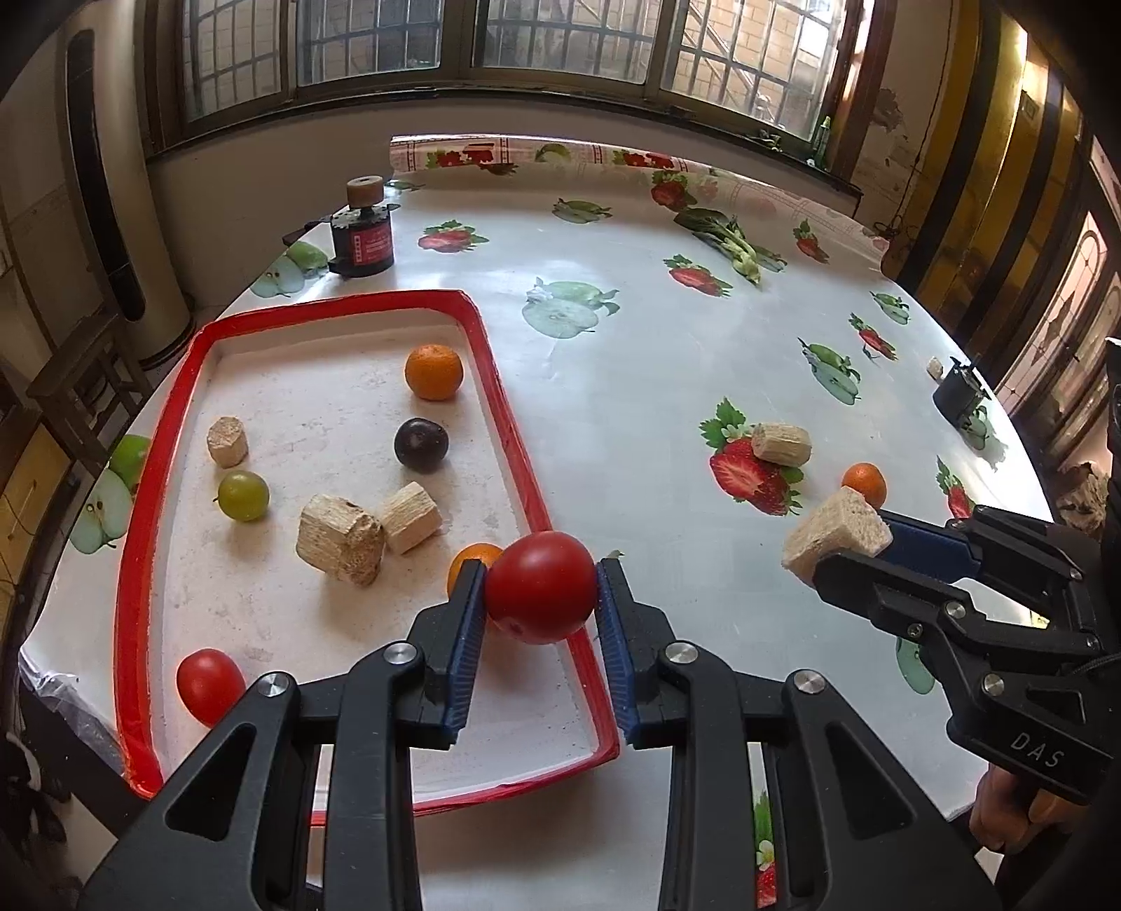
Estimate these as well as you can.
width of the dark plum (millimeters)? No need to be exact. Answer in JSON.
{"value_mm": 28}
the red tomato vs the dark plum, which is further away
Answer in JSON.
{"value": "dark plum"}
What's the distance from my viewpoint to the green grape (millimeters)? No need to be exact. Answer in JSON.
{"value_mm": 174}
